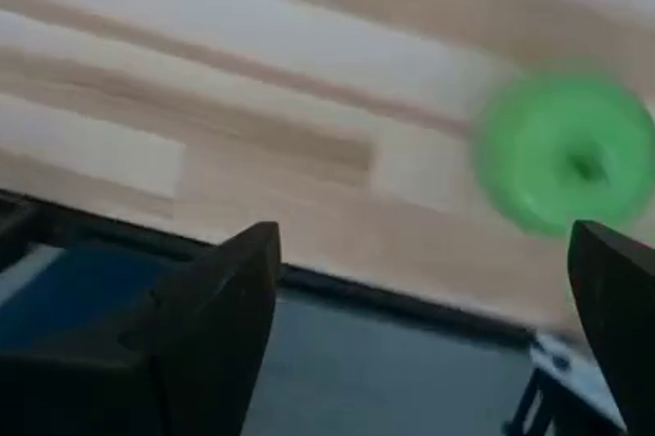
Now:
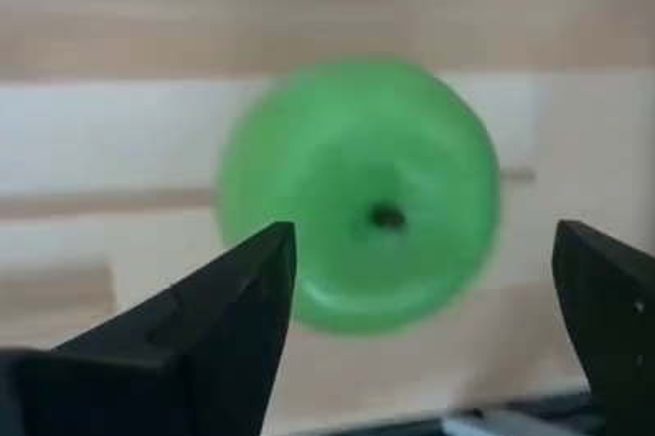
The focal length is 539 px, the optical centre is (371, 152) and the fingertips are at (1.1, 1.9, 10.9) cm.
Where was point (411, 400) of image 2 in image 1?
[526, 308]
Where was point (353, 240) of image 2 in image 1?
[558, 178]
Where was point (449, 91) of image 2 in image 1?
[643, 107]
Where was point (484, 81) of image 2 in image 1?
out of view
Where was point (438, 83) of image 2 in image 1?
[637, 100]
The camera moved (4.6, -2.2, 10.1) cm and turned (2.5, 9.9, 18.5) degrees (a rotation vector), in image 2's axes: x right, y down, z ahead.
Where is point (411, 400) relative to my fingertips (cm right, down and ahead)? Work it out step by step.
Match in image 1: (526, 308)
Lens distortion: small
Without the rotation = (526, 308) rotated by (-2.5, -9.9, -18.5) degrees = (475, 285)
Parallax in y = 285 - 400 = -115 px
Pixels from centre = 285 - 152 = 133 px
Depth = (focal length * move down - pixels from centre * move ahead) / parallax = (539 * (-2.2) - 133 * 10.1) / (-115) = (-1185.8 - 1343.3) / (-115) = -2529.1 / (-115) = 22.0 cm
Right of the camera = (x - centre x) * depth / focal length = (411 - 371) * 22.0 / 539 = 1.6 cm
Down from the camera = (y - centre y) * depth / focal length = (400 - 152) * 22.0 / 539 = 10.1 cm
Offset = (right, down, depth) - fingertips = (1.6, 10.1, 22.0) - (1.1, 1.9, 10.9) = (0.5, 8.2, 11.1) cm
Would closing now pinch that exact spot? no
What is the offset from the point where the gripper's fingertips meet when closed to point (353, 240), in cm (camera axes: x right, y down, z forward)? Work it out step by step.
Match in image 1: (558, 178)
Lens distortion: small
Without the rotation = (558, 178) rotated by (-2.5, -9.9, -18.5) degrees = (463, 156)
Parallax in x = 463 - 353 = 110 px
Pixels from centre = 463 - 371 = 92 px
Depth = (focal length * move right - pixels from centre * move ahead) / parallax = (539 * 4.6 - 92 * 10.1) / 110 = (2479.4 - 929.2) / 110 = 1550.2 / 110 = 14.1 cm
Right of the camera = (x - centre x) * depth / focal length = (353 - 371) * 14.1 / 539 = -0.5 cm
Down from the camera = (y - centre y) * depth / focal length = (240 - 152) * 14.1 / 539 = 2.3 cm
Offset = (right, down, depth) - fingertips = (-0.5, 2.3, 14.1) - (1.1, 1.9, 10.9) = (-1.6, 0.4, 3.2) cm
Would closing now pinch that exact spot? no
